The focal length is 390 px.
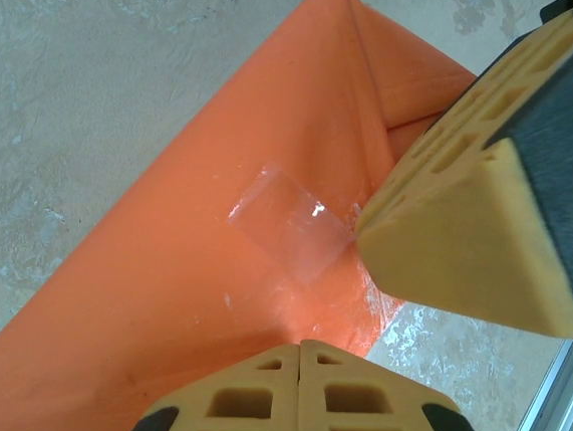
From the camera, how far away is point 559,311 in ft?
0.20

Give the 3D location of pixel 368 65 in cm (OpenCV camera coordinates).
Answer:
(2.3, -4.2, 11.0)

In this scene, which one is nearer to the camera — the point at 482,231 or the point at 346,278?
the point at 482,231

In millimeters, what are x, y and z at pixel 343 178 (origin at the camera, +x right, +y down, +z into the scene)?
(15, -10, 103)

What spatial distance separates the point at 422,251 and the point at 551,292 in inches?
0.84

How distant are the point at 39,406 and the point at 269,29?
0.26 metres

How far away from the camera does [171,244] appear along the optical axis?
0.09 metres

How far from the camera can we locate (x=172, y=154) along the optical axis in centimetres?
9.4

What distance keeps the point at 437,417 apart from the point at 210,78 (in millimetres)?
243

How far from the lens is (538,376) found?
0.30 meters

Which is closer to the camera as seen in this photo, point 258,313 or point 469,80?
point 258,313

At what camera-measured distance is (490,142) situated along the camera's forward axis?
0.06 meters

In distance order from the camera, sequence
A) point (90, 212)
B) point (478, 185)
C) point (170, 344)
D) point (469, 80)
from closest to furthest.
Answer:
point (478, 185), point (170, 344), point (469, 80), point (90, 212)

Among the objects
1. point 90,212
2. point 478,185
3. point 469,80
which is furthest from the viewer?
point 90,212

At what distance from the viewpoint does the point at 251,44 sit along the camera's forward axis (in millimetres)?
269

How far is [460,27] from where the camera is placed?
1.082 ft

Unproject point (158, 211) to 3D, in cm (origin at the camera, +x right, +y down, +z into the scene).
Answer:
(-2.9, -0.1, 8.8)

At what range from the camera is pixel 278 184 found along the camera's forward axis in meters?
0.10

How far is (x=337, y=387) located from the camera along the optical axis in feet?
0.23

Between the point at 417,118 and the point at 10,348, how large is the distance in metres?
0.11

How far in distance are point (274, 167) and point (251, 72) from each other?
0.089 feet

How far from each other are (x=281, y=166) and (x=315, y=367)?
0.05 m
